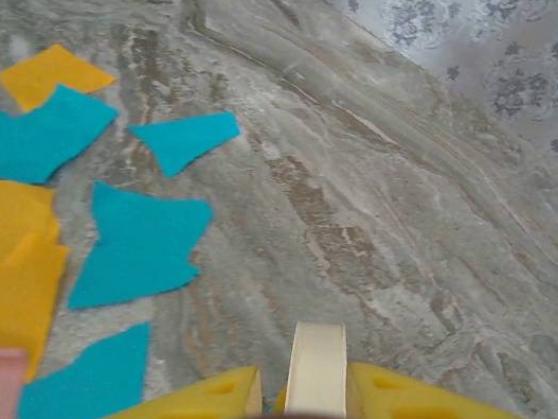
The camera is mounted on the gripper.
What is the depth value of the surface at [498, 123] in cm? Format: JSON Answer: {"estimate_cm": 38.5}
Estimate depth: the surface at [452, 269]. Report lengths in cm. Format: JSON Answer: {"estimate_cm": 28.8}
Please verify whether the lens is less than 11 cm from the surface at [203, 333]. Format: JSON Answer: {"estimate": false}
